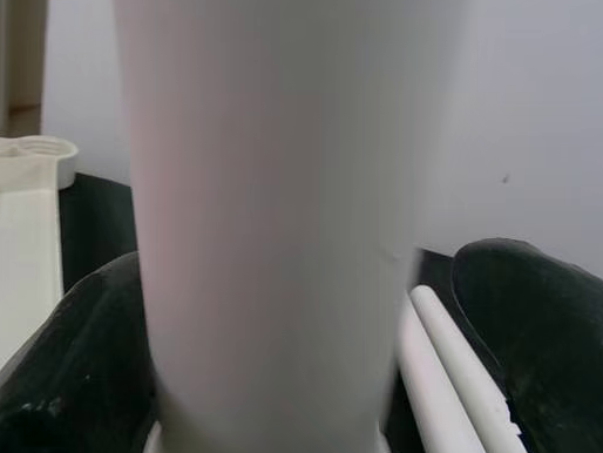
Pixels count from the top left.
Give the depth of the spot at pixel (x=166, y=400) relative to the camera. Answer in cm. Just the number.
Answer:
6.6
Give the depth of the spot at pixel (x=589, y=399) relative to the camera. Answer in cm. Just the number.
Answer:
6.4
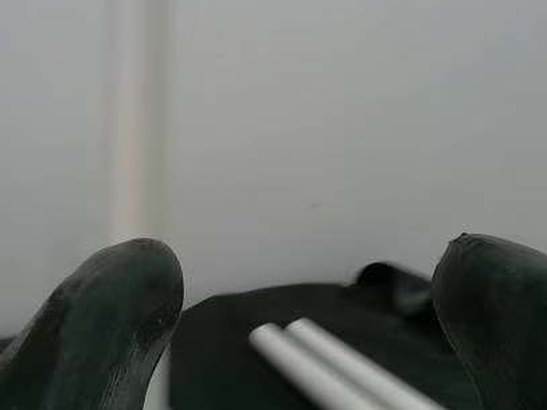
Give the depth of the spot at pixel (x=261, y=324) relative to the camera. Answer in cm. Just the number.
Answer:
64.8
Give the depth of the spot at pixel (x=208, y=300) relative to the camera. Answer in cm. Just the number.
Answer:
64.8
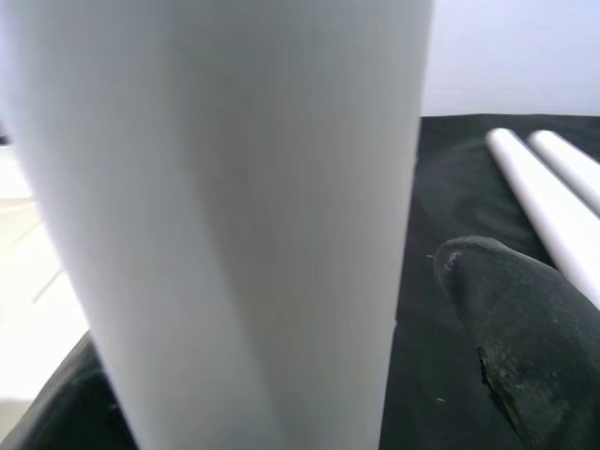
Give the depth of the leg at (x=234, y=207) relative to the camera. Answer in cm. Just the number.
Answer:
4.2
Give the depth of the spot at pixel (x=504, y=412) relative to the camera. Answer in cm. Just the number.
Answer:
6.8
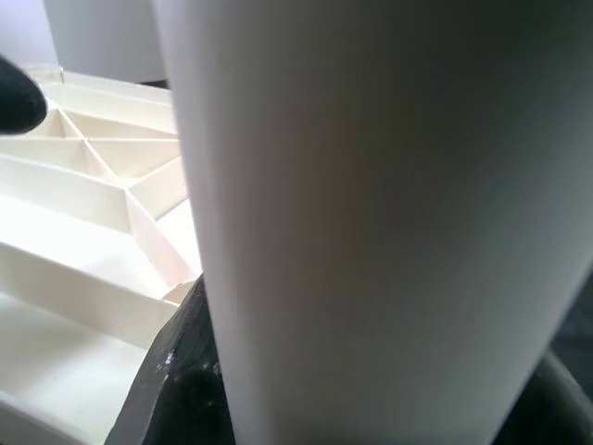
Give the depth of the leg at (x=370, y=232) relative to the camera. Answer in cm. Just the number.
Answer:
4.6
Give the depth of the spot at pixel (x=231, y=86) relative to the camera. Answer in cm. Just the number.
Answer:
4.5
